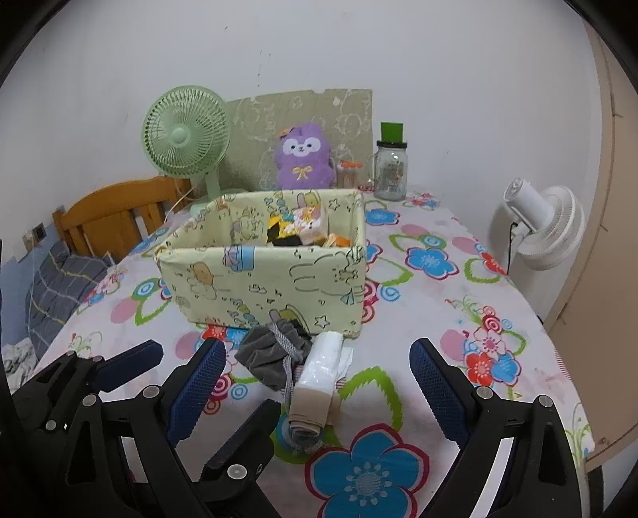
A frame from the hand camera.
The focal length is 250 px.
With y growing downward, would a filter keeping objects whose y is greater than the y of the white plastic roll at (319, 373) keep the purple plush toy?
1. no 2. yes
1
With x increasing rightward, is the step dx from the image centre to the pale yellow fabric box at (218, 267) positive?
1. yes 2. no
2
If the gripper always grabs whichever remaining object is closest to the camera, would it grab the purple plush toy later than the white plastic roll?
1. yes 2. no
1
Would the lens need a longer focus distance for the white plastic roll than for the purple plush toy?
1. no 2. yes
1
